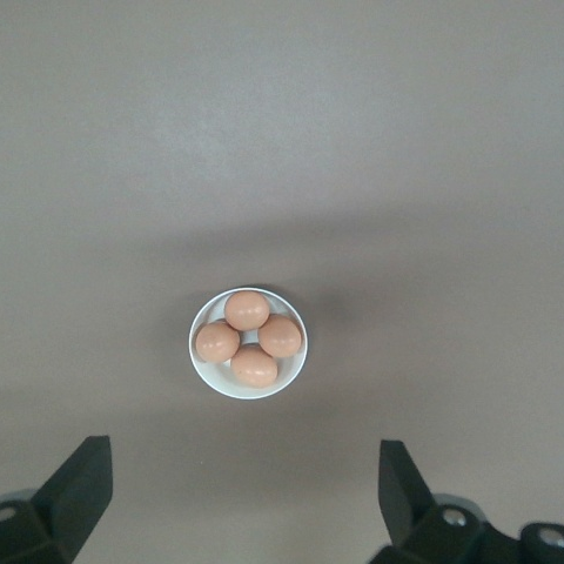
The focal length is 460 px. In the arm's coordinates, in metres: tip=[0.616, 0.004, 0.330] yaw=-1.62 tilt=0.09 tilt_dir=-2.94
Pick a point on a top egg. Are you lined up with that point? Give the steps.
Top egg: at (247, 308)
Going straight down, the gripper lands at: (260, 277)
Gap right in the picture ≈ -0.013 m
Gap up in the picture ≈ -0.023 m
Picture right, in the arm's axes = (cos(yaw), sin(yaw)) = (cos(-1.62), sin(-1.62)) = (-0.049, -0.999)
Picture up, in the arm's axes = (-sin(yaw), cos(yaw)) = (0.999, -0.049)
Move = gap right · picture right + gap up · picture up = -0.013 · (-0.049, -0.999) + (-0.023) · (0.999, -0.049) = (-0.022, 0.014) m
Target = tip + move = (0.616, 0.004) + (-0.022, 0.014) = (0.594, 0.018) m
Length of the move = √((-0.022)² + 0.014²) = 0.026 m
Lined up (within 0.02 m)? 0.026 ≥ 0.02, so no
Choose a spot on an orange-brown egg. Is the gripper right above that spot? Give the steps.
Orange-brown egg: at (219, 341)
Going straight down, the gripper lands at: (260, 277)
Gap right in the picture ≈ -0.041 m
Gap up in the picture ≈ -0.055 m
Picture right, in the arm's axes = (cos(yaw), sin(yaw)) = (cos(-1.62), sin(-1.62)) = (-0.049, -0.999)
Picture up, in the arm's axes = (-sin(yaw), cos(yaw)) = (0.999, -0.049)
Move = gap right · picture right + gap up · picture up = -0.041 · (-0.049, -0.999) + (-0.055) · (0.999, -0.049) = (-0.053, 0.044) m
Target = tip + move = (0.616, 0.004) + (-0.053, 0.044) = (0.563, 0.048) m
Length of the move = √((-0.053)² + 0.044²) = 0.069 m
Lined up (within 0.02 m)? 0.069 ≥ 0.02, so no
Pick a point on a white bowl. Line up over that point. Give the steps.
White bowl: at (219, 375)
Going straight down, the gripper lands at: (260, 277)
Gap right in the picture ≈ -0.044 m
Gap up in the picture ≈ -0.097 m
Picture right, in the arm's axes = (cos(yaw), sin(yaw)) = (cos(-1.62), sin(-1.62)) = (-0.049, -0.999)
Picture up, in the arm's axes = (-sin(yaw), cos(yaw)) = (0.999, -0.049)
Move = gap right · picture right + gap up · picture up = -0.044 · (-0.049, -0.999) + (-0.097) · (0.999, -0.049) = (-0.095, 0.049) m
Target = tip + move = (0.616, 0.004) + (-0.095, 0.049) = (0.521, 0.053) m
Length of the move = √((-0.095)² + 0.049²) = 0.107 m
Lined up before the move (within 0.02 m)? 0.107 ≥ 0.02, so no
